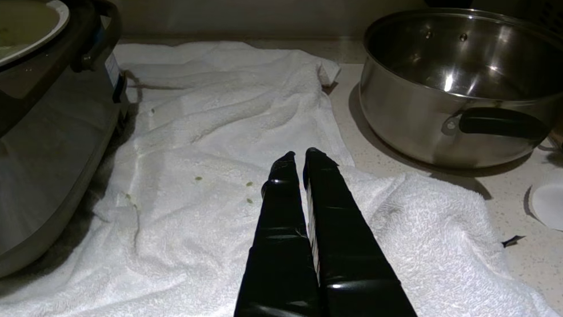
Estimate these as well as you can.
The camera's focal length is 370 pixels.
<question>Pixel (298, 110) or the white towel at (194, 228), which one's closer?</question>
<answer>white towel at (194, 228)</answer>
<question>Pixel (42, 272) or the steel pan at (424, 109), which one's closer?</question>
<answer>pixel (42, 272)</answer>
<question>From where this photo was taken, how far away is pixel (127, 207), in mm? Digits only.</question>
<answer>403</answer>
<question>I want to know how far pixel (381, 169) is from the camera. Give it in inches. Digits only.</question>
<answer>18.4</answer>
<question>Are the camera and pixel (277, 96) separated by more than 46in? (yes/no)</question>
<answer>no</answer>
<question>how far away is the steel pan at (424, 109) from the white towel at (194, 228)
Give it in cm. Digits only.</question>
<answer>27.9</answer>
